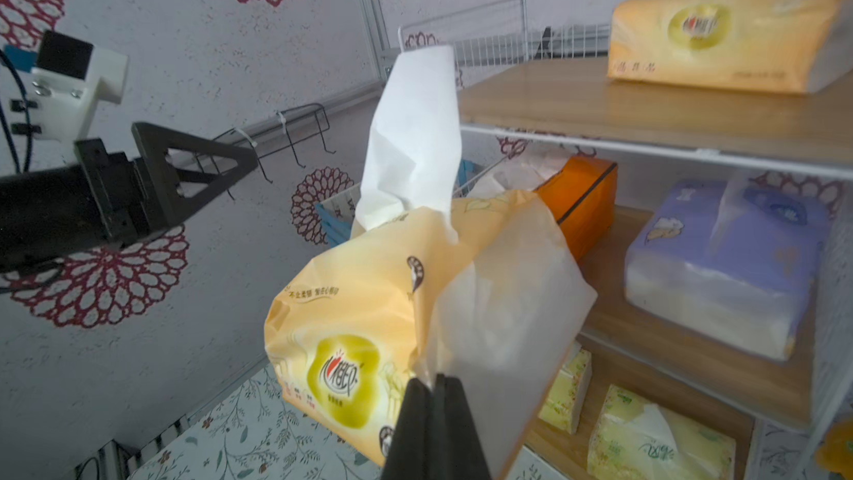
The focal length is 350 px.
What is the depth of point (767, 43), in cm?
19.1
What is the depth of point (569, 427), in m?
0.433
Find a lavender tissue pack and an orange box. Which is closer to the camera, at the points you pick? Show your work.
Lavender tissue pack: at (724, 257), depth ≈ 23.8 cm
Orange box: at (576, 193), depth ≈ 34.0 cm
Depths: 23.8 < 34.0
Closer to the camera: lavender tissue pack
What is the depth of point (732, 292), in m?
0.232
